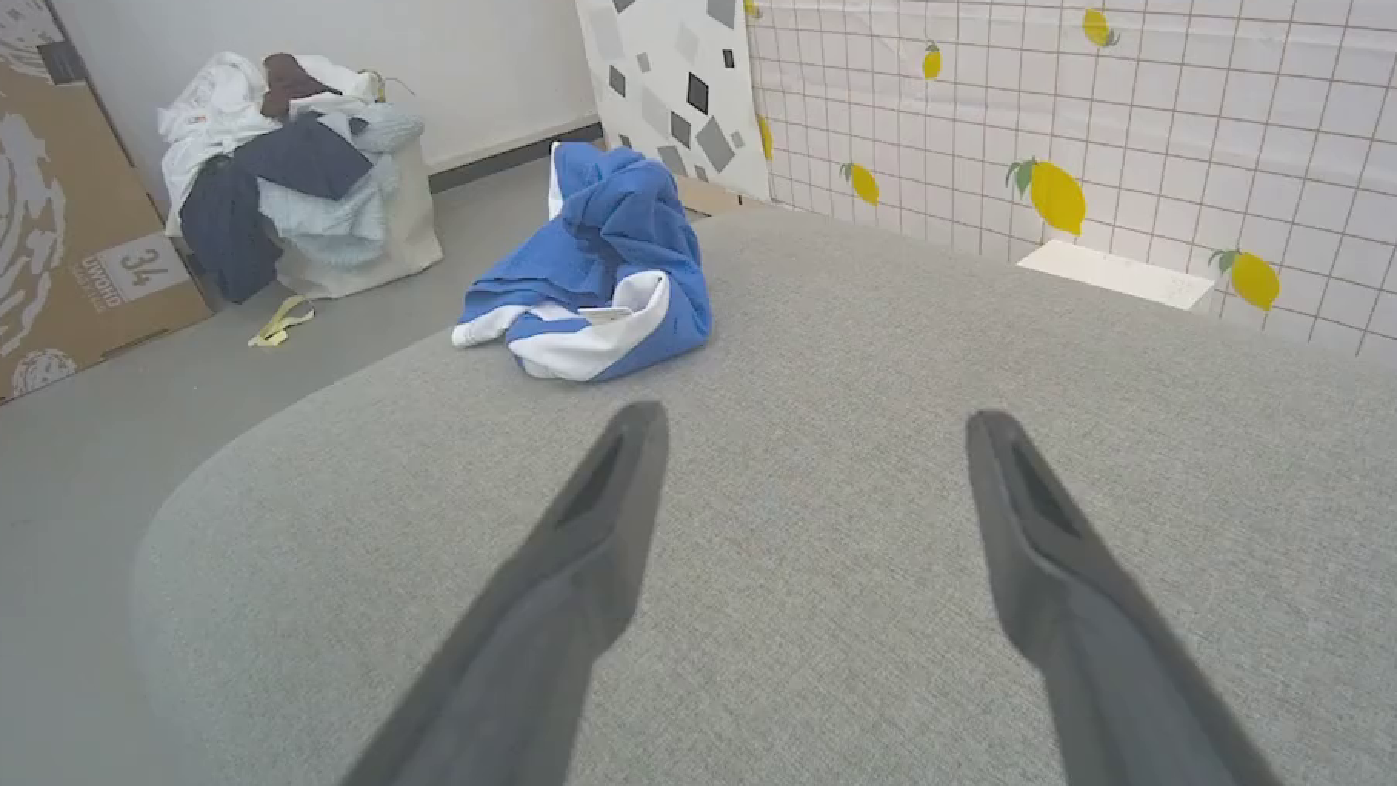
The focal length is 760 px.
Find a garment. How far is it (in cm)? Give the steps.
Location: (225, 234)
Endpoints: (201, 172), (259, 288)
Apparent size = sqrt((259 - 201)^2 + (288 - 172)^2) = 130 px
Physical size: about 22.2 cm
Distance from the camera = focal length * physical size / apparent size = 760 * 22.2 / 130 = 129.8 cm
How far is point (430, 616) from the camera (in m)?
0.32
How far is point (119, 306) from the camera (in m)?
1.40
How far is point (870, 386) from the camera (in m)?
0.40
